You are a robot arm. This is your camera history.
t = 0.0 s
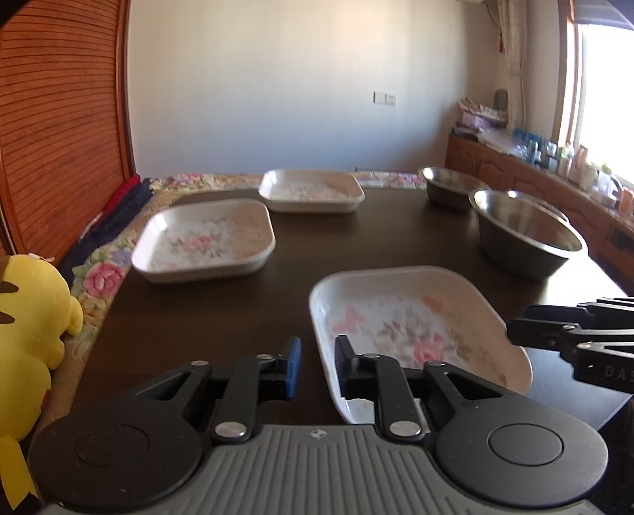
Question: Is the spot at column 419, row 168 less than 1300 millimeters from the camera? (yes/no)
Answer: no

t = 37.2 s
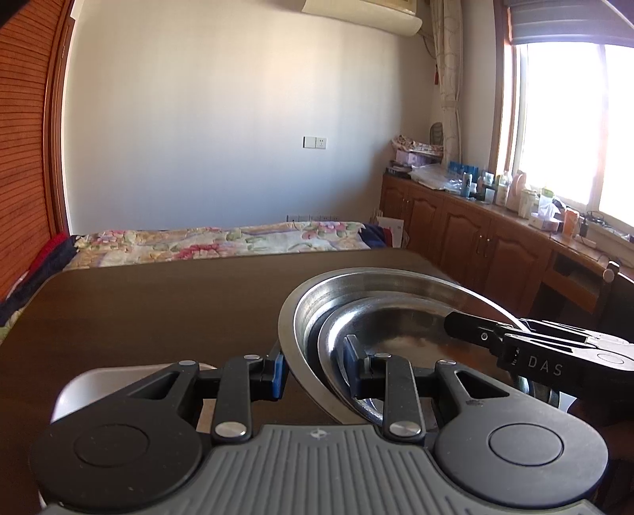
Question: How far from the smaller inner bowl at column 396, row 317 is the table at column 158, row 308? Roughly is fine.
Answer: around 277 millimeters

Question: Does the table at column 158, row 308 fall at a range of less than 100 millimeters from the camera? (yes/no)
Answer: no

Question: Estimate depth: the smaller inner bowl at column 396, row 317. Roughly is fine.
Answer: around 203 millimeters

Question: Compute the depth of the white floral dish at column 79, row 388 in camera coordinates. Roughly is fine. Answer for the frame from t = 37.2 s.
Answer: around 156 millimeters

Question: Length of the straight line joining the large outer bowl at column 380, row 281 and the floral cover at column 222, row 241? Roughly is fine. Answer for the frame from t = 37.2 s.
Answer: around 1147 millimeters

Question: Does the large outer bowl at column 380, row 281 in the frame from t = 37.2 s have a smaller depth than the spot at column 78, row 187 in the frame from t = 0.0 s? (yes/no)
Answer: yes

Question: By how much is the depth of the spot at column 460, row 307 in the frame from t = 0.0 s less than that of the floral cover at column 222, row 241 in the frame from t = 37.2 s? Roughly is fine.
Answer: 1009 millimeters

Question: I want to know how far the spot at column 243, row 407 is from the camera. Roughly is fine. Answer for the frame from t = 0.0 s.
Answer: around 69 millimeters

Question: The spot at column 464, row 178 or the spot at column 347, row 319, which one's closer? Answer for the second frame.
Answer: the spot at column 347, row 319

